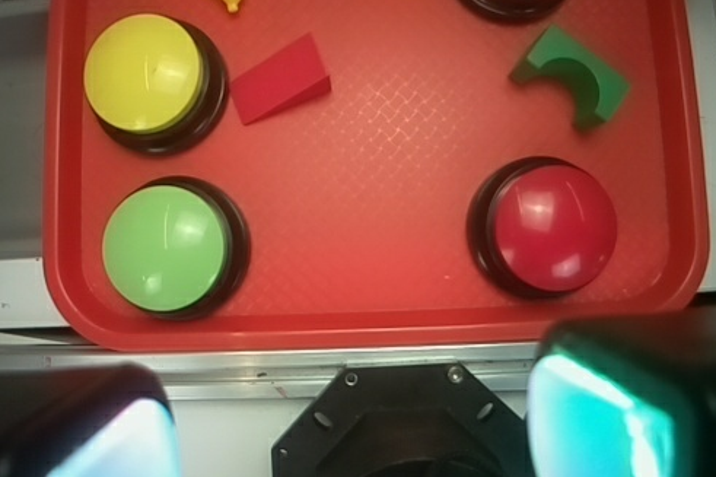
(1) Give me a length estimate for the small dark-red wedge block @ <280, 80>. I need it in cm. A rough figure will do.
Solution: Approx. 6 centimeters.
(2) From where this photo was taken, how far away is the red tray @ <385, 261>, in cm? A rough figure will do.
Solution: Approx. 30 centimeters.
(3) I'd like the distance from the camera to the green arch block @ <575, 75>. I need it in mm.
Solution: Approx. 296 millimeters.
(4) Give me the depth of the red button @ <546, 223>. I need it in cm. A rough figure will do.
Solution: Approx. 28 centimeters.
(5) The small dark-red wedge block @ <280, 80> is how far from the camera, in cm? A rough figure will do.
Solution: Approx. 30 centimeters.
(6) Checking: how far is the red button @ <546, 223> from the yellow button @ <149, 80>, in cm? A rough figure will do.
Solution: Approx. 24 centimeters.
